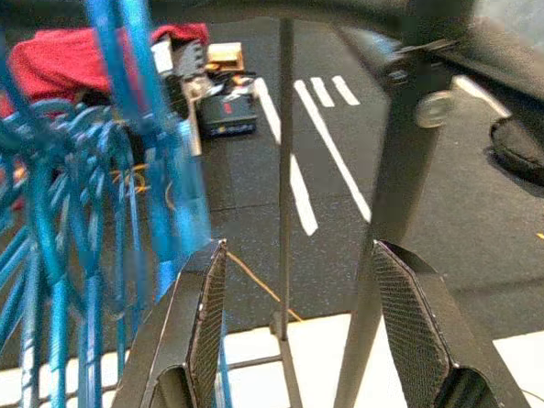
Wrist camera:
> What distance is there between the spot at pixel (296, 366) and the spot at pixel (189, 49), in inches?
37.5 inches
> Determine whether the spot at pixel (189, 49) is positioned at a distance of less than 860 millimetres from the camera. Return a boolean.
false
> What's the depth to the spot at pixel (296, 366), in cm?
86.4 centimetres
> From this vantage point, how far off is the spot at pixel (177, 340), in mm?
72 millimetres
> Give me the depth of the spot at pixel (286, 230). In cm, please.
61.9 centimetres
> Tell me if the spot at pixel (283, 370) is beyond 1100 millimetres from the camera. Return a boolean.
false
